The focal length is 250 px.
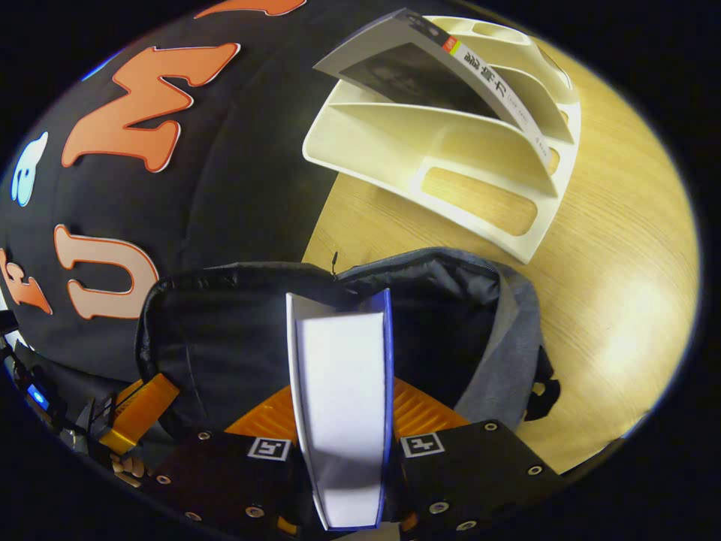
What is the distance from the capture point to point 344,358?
3.54 inches

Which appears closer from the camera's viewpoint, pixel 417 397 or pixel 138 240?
pixel 417 397

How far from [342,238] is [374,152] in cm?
28.9

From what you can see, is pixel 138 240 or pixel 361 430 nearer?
pixel 361 430

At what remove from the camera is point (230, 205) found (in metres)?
0.474

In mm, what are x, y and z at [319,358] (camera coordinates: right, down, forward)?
(-16, 40, 89)

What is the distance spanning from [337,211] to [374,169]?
0.927 feet

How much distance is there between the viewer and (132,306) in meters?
0.429

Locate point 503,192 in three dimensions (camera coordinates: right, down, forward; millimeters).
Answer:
(181, -110, 247)

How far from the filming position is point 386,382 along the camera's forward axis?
81 mm

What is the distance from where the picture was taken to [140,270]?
1.328 feet

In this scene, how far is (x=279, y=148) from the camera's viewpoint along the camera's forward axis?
0.459 m

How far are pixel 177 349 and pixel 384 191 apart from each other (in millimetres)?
450

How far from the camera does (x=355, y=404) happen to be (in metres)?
0.078

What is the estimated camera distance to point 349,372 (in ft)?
0.282

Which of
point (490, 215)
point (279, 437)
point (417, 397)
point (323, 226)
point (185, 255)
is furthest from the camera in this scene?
point (323, 226)

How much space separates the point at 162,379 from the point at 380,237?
42.5 cm

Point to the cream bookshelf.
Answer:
[456,151]
